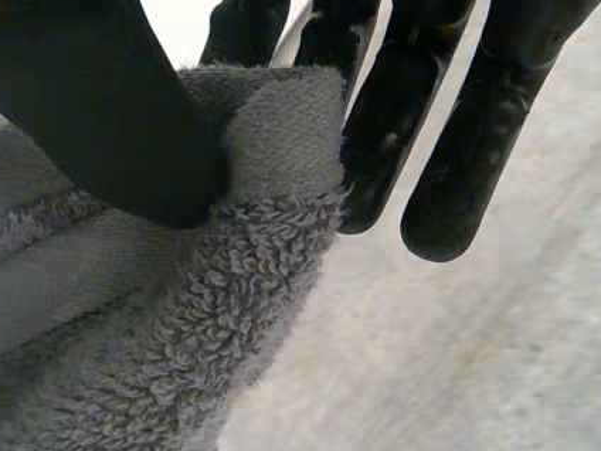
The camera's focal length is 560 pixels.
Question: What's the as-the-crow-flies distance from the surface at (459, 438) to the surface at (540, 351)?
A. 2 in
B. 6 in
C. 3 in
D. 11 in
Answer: B

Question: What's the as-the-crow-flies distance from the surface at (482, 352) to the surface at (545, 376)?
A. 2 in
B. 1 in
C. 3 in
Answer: C

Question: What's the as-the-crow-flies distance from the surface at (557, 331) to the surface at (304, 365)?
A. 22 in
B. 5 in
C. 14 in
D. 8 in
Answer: C

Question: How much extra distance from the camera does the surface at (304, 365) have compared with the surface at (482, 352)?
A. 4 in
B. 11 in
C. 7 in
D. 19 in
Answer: A

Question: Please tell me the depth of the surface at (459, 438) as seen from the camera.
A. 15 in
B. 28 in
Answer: B

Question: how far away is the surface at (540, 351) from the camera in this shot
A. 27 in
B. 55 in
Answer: A

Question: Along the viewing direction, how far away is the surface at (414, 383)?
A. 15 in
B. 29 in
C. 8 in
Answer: B

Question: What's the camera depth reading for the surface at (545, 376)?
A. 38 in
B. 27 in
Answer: B

